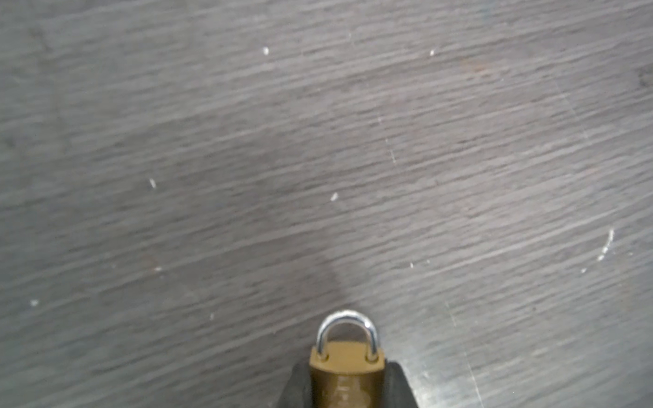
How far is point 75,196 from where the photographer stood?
9.4cm

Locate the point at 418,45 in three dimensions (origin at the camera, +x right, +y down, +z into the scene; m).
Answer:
(0.031, -0.050, 0.103)

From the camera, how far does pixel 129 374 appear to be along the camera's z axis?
0.311 feet

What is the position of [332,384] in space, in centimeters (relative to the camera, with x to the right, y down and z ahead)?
(0.2, 4.6, 8.6)

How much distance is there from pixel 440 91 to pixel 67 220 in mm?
120

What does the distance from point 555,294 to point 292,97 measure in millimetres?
112

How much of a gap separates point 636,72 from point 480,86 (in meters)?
0.065

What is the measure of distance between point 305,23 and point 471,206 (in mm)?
79

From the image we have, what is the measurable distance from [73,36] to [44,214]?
0.048 m

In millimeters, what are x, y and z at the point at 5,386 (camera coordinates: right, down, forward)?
(-89, 47, 92)

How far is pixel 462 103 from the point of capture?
105 mm

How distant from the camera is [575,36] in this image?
109 mm

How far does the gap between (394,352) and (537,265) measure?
0.059m

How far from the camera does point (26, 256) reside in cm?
9.2

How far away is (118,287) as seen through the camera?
9.5cm

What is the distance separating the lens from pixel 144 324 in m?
0.095

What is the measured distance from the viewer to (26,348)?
0.093 m

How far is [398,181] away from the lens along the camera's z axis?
0.102 metres
